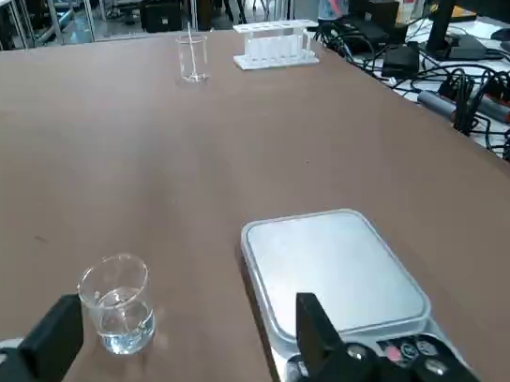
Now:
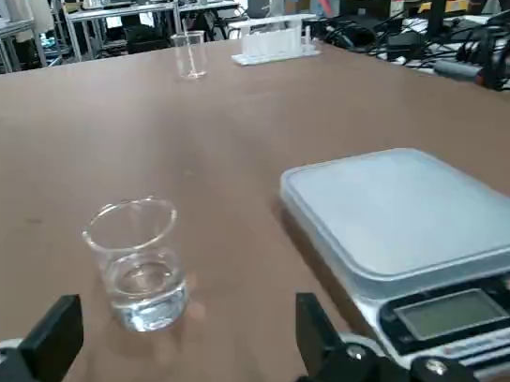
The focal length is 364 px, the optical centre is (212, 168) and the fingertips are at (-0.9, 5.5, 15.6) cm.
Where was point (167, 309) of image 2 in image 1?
[138, 339]
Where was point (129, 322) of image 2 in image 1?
[109, 346]
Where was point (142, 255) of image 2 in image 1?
[123, 294]
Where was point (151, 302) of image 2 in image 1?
[125, 335]
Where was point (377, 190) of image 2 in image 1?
[314, 255]
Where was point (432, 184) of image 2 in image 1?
[359, 255]
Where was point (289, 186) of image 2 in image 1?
[246, 240]
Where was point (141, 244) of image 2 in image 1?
[121, 286]
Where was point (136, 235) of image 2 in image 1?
[119, 281]
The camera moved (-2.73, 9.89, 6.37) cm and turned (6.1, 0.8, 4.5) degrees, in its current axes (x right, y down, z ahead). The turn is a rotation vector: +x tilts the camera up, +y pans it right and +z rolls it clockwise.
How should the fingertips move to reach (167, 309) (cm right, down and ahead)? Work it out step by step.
Match in image 1: (138, 339)
Lens distortion: small
Without the rotation = (138, 339) rotated by (-6.1, -0.8, -4.5) degrees = (144, 396)
Disparity in y = 396 − 309 = 87 px
Pixels from centre = 396 − 168 = 228 px
Depth = (focal length × move down − pixels from centre × move ahead) / disparity = (364 × 9.89 − 228 × 6.37) / 87 = (3599.96 − 1452.36) / 87 = 2147.6 / 87 = 24.7 cm
Right of the camera = (x − centre x) × depth / focal length = (167 − 212) × 24.7 / 364 = -3.1 cm
Down from the camera = (y − centre y) × depth / focal length = (309 − 168) × 24.7 / 364 = 9.6 cm
From the fingertips = (right, down, depth) − fingertips = (-3.1, 9.6, 24.7) − (-0.9, 5.5, 15.6) = (-2.2, 4.1, 9.1) cm
Is that point where the fingertips would close? no
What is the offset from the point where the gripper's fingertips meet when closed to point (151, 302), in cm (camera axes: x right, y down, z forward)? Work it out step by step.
Match in image 1: (125, 335)
Lens distortion: small
Without the rotation = (125, 335) rotated by (-6.1, -0.8, -4.5) degrees = (130, 392)
Disparity in y = 392 − 302 = 90 px
Pixels from centre = 392 − 168 = 224 px
Depth = (focal length × move down − pixels from centre × move ahead) / disparity = (364 × 9.89 − 224 × 6.37) / 90 = (3599.96 − 1426.88) / 90 = 2173.08 / 90 = 24.1 cm
Right of the camera = (x − centre x) × depth / focal length = (151 − 212) × 24.1 / 364 = -4.0 cm
Down from the camera = (y − centre y) × depth / focal length = (302 − 168) × 24.1 / 364 = 8.9 cm
From the fingertips = (right, down, depth) − fingertips = (-4.0, 8.9, 24.1) − (-0.9, 5.5, 15.6) = (-3.1, 3.4, 8.5) cm
Is that point where the fingertips would close? no
